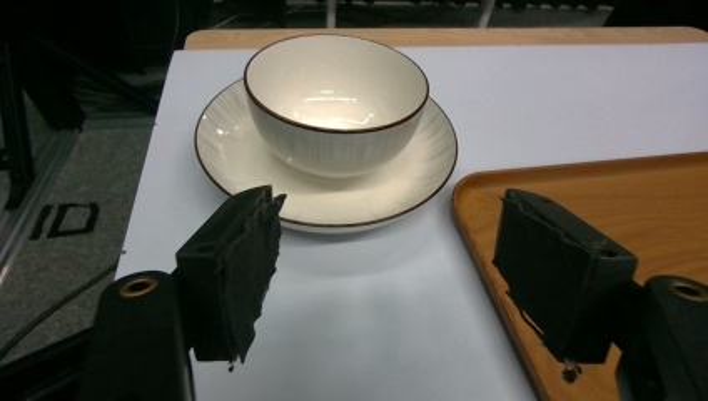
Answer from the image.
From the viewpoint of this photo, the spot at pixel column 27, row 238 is 92.4 centimetres away.
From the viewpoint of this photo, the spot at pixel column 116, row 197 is 103.3 centimetres away.
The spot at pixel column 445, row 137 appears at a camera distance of 26.6 centimetres.
